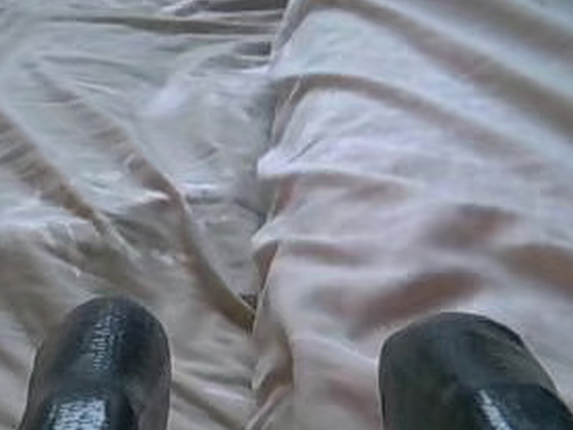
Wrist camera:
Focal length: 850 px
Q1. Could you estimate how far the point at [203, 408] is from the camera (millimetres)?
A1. 445

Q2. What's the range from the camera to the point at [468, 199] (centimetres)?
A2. 42.5

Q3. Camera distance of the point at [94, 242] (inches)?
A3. 20.6

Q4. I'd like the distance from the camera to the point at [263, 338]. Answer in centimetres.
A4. 39.3

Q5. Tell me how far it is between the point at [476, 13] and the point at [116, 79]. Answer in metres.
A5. 0.295

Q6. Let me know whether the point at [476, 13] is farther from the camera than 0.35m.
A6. Yes

